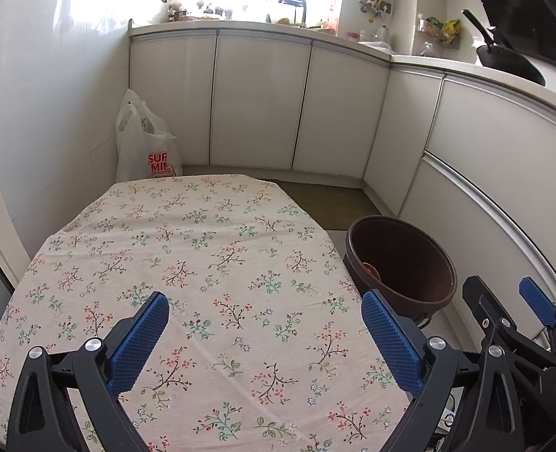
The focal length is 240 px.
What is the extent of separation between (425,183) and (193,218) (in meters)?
0.796

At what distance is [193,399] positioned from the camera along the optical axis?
0.203 m

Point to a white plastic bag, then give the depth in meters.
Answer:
[145,149], 0.811 meters

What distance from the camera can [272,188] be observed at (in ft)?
2.051

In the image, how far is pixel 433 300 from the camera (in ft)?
1.378

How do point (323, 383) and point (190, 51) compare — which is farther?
point (190, 51)

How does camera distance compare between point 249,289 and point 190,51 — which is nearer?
point 249,289

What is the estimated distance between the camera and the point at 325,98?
98.1 cm

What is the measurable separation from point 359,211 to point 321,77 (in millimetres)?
656

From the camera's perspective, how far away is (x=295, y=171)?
120.2cm

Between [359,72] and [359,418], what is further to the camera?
[359,72]

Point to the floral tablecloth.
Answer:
[200, 274]

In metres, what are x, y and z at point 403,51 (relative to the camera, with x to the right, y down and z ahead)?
(0.830, -1.122, 1.084)

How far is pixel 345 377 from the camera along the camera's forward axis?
9.88 inches

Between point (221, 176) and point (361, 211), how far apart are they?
2.465 feet

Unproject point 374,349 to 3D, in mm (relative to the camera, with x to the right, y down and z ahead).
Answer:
(138, 172, 287)

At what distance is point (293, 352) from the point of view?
0.903 feet

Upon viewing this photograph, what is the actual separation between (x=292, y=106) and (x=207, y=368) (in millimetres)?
1043

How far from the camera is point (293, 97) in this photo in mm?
963

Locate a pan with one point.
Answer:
[511,63]
